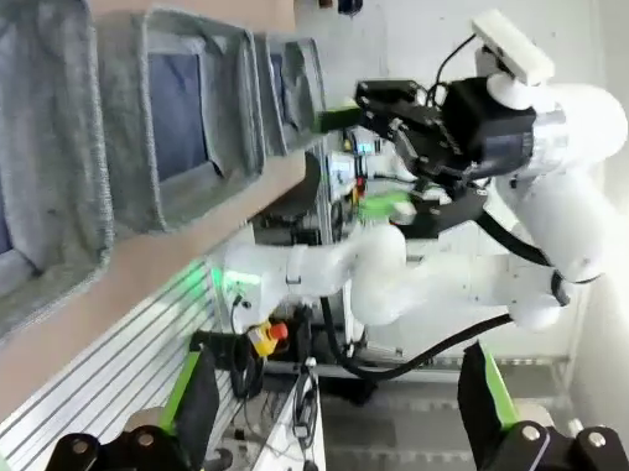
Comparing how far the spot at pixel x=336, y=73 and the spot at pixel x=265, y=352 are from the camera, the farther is the spot at pixel x=336, y=73.
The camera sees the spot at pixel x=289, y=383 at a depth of 117.7 centimeters.
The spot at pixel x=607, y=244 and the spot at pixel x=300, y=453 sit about 104.5 centimeters from each other.
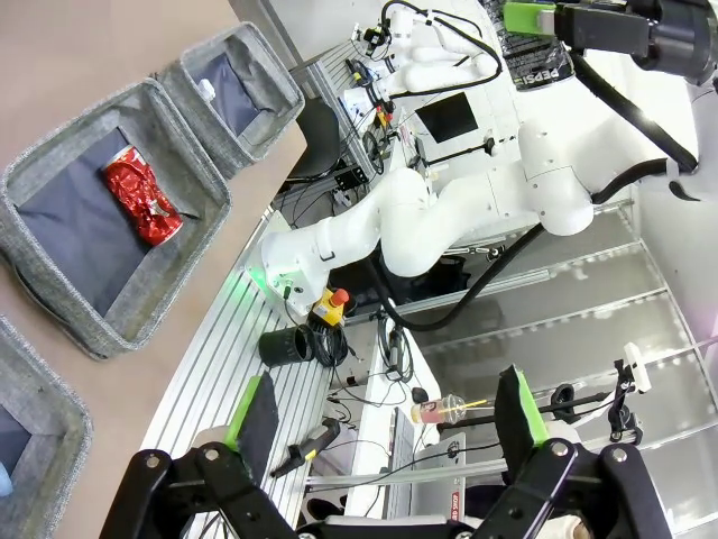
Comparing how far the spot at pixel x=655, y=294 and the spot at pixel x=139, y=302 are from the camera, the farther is the spot at pixel x=655, y=294.
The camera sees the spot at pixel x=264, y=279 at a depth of 91.0 centimeters.
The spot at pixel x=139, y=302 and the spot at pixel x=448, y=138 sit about 270.6 centimeters from each other.
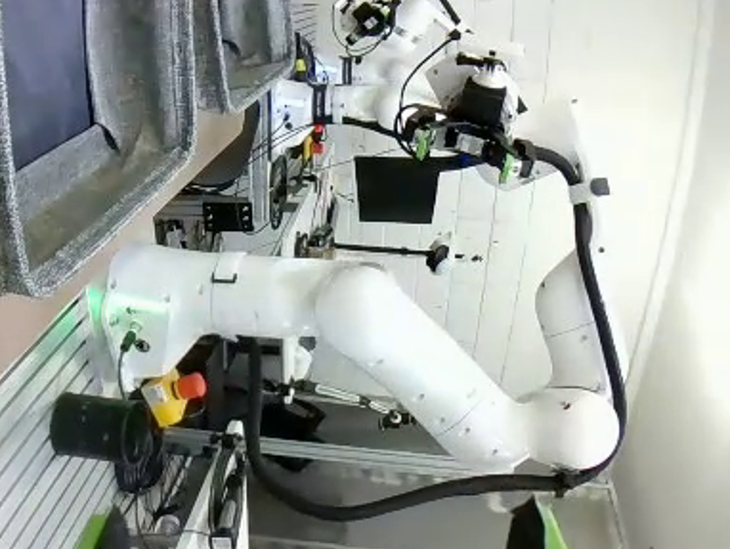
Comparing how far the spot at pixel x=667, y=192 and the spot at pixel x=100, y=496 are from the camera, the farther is the spot at pixel x=667, y=192.
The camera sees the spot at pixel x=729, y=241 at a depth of 281.9 centimeters.
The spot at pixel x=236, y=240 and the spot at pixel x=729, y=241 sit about 216.9 centimeters from each other.
